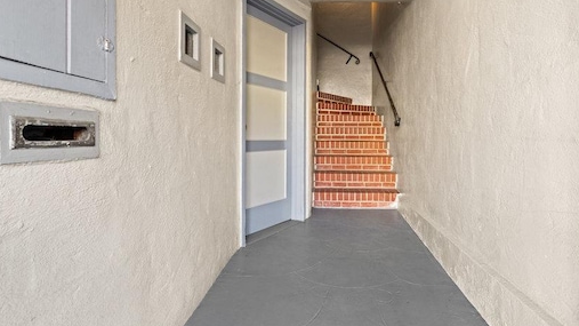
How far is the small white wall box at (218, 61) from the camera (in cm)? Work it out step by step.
Edges: (218, 42), (218, 81)
Real size ≈ 24.8 cm
Size in pixels = 81 - 42 = 39 px
Focal length ≈ 310 px
Depth = focal length * real size / size in pixels = 310 * 24.8 / 39 = 197.1 cm
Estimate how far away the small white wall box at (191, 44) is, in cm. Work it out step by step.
Edges: (180, 11), (199, 70)
Real size ≈ 31.1 cm
Size in pixels = sqrt((199 - 180)^2 + (70 - 11)^2) = 62 px
Depth = focal length * real size / size in pixels = 310 * 31.1 / 62 = 155.5 cm
